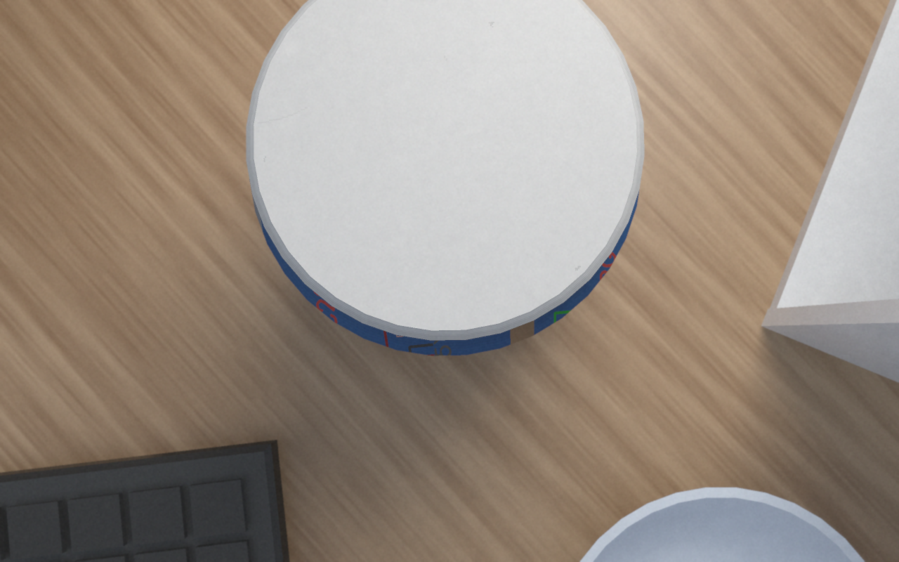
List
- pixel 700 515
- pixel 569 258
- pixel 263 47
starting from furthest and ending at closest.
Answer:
pixel 263 47
pixel 700 515
pixel 569 258

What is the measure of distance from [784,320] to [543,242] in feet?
0.426

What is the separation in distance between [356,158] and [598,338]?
0.139 meters

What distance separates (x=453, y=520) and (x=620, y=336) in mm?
82

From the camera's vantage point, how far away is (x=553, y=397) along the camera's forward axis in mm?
284

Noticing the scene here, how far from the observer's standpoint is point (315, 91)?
17.4 centimetres

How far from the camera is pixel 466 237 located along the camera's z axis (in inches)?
6.77

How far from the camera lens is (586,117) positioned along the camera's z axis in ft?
0.570

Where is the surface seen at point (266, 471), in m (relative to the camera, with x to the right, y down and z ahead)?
(-0.058, 0.060, 0.269)

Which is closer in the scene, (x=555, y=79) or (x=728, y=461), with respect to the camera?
(x=555, y=79)

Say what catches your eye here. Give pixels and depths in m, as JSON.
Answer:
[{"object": "jar", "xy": [444, 165], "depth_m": 0.173}]

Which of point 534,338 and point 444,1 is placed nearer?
point 444,1

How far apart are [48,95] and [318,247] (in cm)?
17.1

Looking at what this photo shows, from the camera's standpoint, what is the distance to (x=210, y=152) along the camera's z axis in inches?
11.37

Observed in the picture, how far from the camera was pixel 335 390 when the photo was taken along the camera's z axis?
28.4 centimetres

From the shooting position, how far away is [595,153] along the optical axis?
17.3cm

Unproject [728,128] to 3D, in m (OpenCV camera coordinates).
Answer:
(0.095, -0.052, 0.290)

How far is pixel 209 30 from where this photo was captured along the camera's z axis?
0.291 metres
